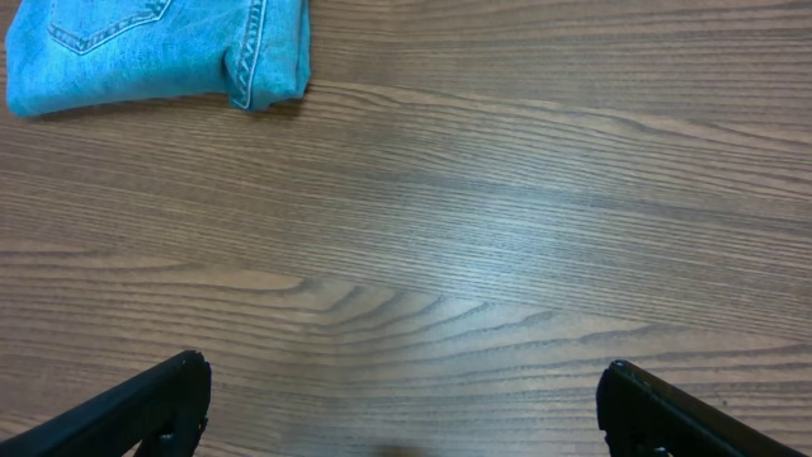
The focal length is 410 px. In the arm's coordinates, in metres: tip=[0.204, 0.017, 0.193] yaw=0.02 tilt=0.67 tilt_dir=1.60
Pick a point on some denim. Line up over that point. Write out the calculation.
Denim: pixel (99, 51)
Where the gripper would land: (406, 337)
Offset right in the picture ≈ -0.215 m
Offset up in the picture ≈ 0.190 m
Picture right, in the arm's axes = (cos(yaw), sin(yaw)) = (cos(0.02), sin(0.02)) = (1.000, 0.020)
Picture up, in the arm's axes = (-sin(yaw), cos(yaw)) = (-0.020, 1.000)
Move = offset right × picture right + offset up × picture up = -0.215 × (1.000, 0.020) + 0.190 × (-0.020, 1.000) = (-0.219, 0.186) m
Target = tip + move = (0.204, 0.017) + (-0.219, 0.186) = (-0.015, 0.203) m
Distance to move = √((-0.219)² + 0.186²) = 0.287 m
Lined up to begin with (within 0.02 m)? 0.287 ≥ 0.02, so no
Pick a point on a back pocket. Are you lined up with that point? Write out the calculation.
Back pocket: pixel (89, 20)
Where the gripper would land: (406, 337)
Offset right in the picture ≈ -0.228 m
Offset up in the picture ≈ 0.216 m
Picture right, in the arm's axes = (cos(yaw), sin(yaw)) = (cos(0.02), sin(0.02)) = (1.000, 0.020)
Picture up, in the arm's axes = (-sin(yaw), cos(yaw)) = (-0.020, 1.000)
Move = offset right × picture right + offset up × picture up = -0.228 × (1.000, 0.020) + 0.216 × (-0.020, 1.000) = (-0.232, 0.211) m
Target = tip + move = (0.204, 0.017) + (-0.232, 0.211) = (-0.028, 0.228) m
Distance to move = √((-0.232)² + 0.211²) = 0.314 m
Lined up (within 0.02 m)? 0.314 ≥ 0.02, so no
